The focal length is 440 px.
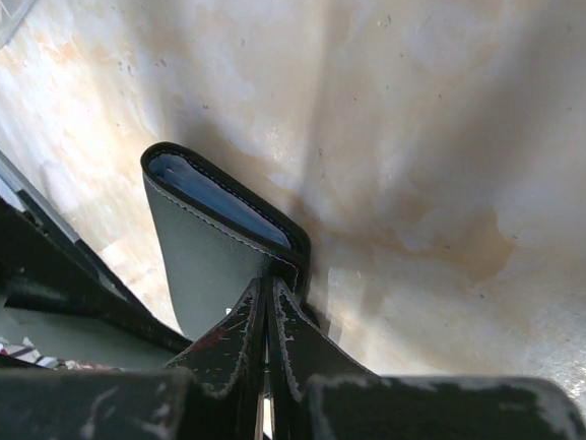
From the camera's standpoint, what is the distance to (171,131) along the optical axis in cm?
16.9

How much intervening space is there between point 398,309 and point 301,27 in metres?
0.079

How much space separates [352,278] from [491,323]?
1.67 inches

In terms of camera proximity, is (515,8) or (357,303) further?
(357,303)

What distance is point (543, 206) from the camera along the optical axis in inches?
3.13

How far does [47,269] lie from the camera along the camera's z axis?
0.115 meters

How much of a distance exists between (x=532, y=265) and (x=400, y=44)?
50 mm

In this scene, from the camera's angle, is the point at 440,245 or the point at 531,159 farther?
the point at 440,245

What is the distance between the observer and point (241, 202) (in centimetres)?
14.9

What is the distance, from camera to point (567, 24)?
0.206ft

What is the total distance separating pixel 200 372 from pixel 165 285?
24.6 centimetres

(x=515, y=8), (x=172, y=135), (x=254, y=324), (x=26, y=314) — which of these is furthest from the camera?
(x=172, y=135)

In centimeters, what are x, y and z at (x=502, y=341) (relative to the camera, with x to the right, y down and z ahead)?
(4.9, 2.9, 10.4)

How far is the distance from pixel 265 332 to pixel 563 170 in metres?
0.067

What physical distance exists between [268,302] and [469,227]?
54 mm

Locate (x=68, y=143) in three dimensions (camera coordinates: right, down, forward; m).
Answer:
(-0.149, -0.050, 0.286)

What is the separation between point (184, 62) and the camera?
13.7 cm

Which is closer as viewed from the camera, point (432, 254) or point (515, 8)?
point (515, 8)

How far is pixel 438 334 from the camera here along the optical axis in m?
0.120

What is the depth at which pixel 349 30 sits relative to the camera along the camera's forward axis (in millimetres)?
88

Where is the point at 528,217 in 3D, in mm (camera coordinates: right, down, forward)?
(44, 0, 83)

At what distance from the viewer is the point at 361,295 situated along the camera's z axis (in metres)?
0.136

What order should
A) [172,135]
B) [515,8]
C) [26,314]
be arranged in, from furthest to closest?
[172,135] > [26,314] > [515,8]
